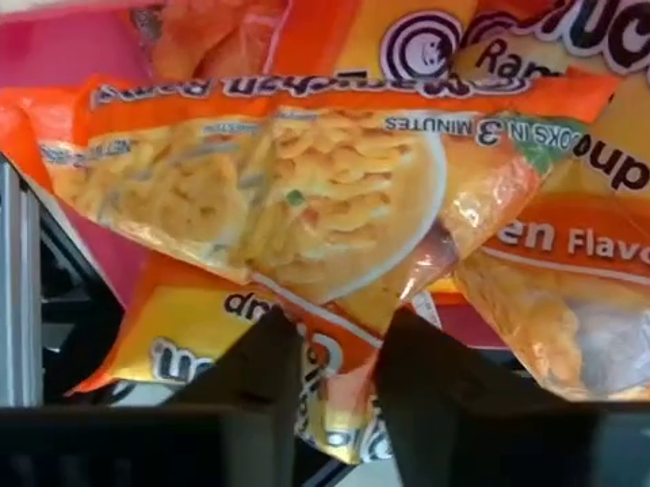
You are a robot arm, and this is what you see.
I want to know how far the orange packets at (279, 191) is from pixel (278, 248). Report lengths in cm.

A straight line from the orange packets at (279, 191) to pixel (278, 248) would be 1.1 cm long.

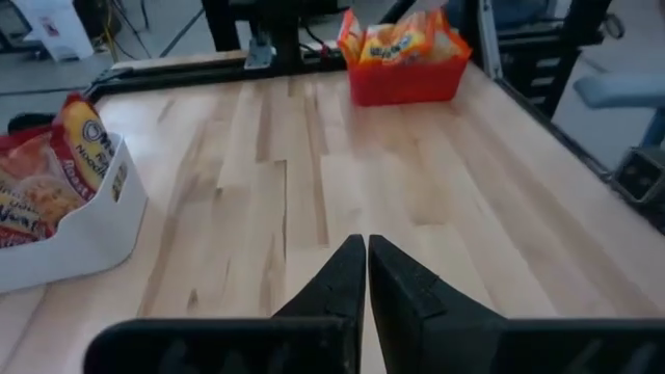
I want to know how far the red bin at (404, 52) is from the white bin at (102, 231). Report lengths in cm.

A straight line from the red bin at (404, 52) to the white bin at (102, 231) would be 43.3 cm long.

